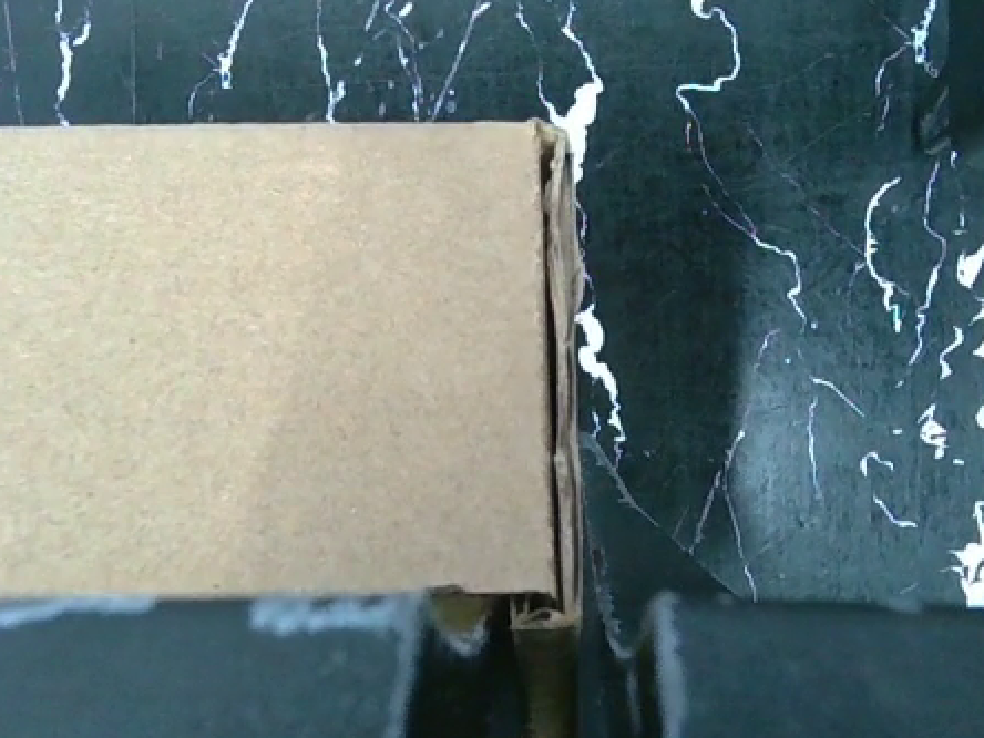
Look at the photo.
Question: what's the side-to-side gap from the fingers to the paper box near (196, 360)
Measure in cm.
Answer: 3.6 cm left, approximately.

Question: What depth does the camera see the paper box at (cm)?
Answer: That's 9.1 cm.

